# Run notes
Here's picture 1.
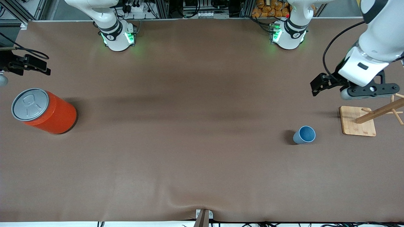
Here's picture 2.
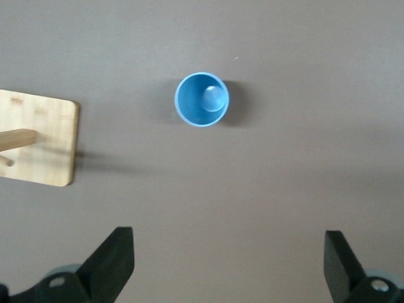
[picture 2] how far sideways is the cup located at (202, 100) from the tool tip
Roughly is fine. Estimate: 7 centimeters left.
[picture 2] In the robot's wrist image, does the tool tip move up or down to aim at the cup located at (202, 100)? Camera frame says up.
